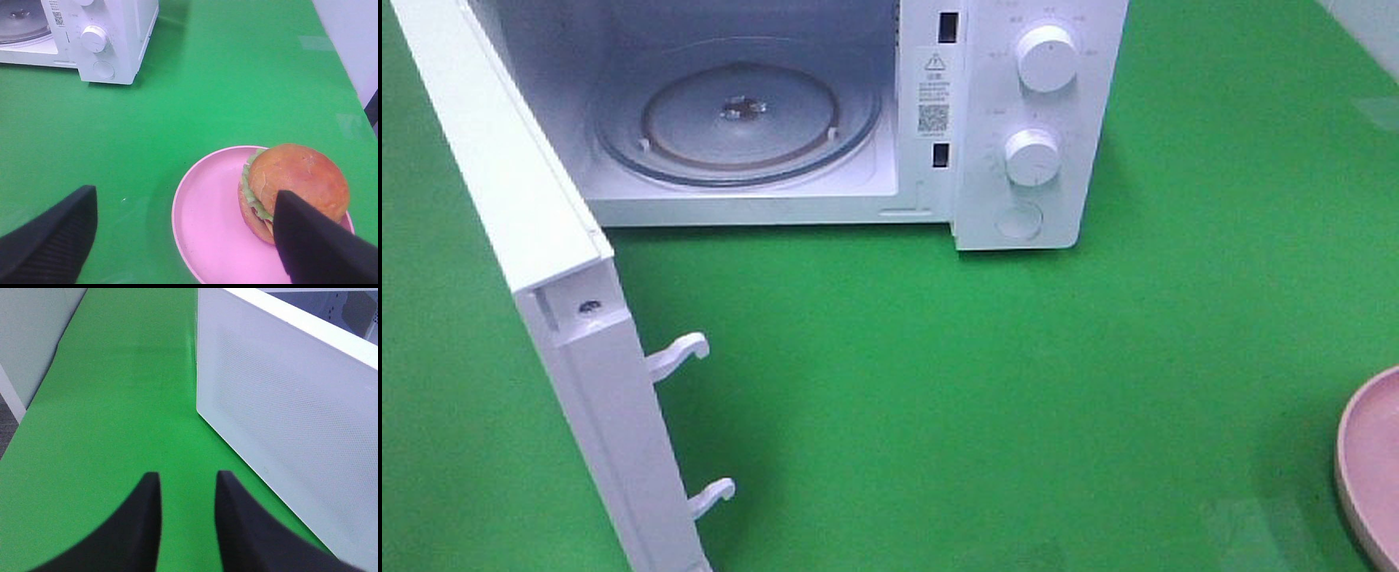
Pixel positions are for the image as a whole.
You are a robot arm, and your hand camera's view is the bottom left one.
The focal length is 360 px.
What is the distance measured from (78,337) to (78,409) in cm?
30.5

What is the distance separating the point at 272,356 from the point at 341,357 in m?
0.10

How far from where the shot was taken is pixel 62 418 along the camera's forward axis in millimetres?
683

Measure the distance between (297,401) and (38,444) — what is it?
1.474ft

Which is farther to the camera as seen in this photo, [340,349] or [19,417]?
[19,417]

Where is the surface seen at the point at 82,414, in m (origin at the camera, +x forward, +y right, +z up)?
(0.692, -0.211, 0.033)

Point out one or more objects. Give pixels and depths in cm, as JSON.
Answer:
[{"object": "open door", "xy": [283, 423], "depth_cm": 44.8}]

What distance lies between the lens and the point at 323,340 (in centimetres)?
33.7

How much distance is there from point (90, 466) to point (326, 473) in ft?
1.20

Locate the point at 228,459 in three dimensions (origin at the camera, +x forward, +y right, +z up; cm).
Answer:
(60.0, 6.1, -4.5)

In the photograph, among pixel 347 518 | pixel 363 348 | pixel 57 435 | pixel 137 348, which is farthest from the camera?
pixel 137 348

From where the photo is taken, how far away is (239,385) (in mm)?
507

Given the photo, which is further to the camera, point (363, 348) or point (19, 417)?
point (19, 417)

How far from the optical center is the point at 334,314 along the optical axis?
723 millimetres

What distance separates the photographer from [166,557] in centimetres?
47.5

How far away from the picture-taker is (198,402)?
66.0 centimetres

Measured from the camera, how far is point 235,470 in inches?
22.99

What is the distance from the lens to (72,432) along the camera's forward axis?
0.65m
